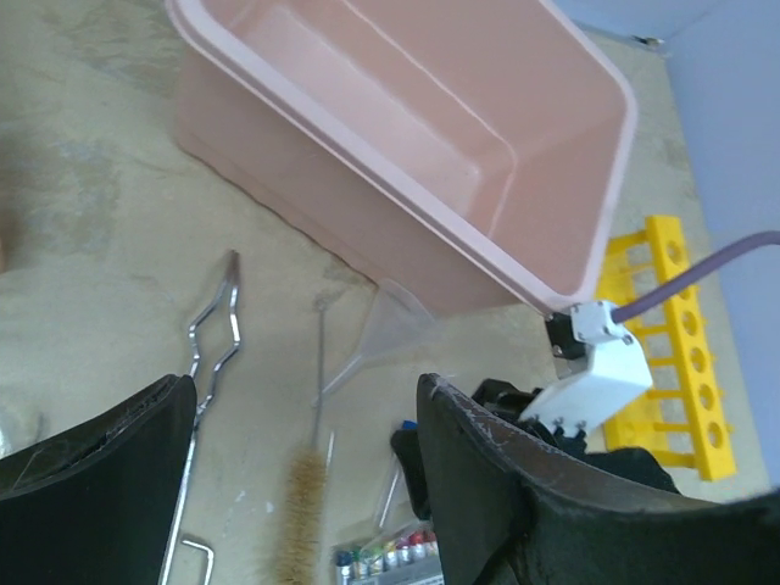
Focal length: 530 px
If the translucent funnel were removed, would the number of items to the right of the gripper, from the camera's view, go down?
yes
Were the translucent funnel dragged directly away from the gripper, would it drift left or right in this view?
right
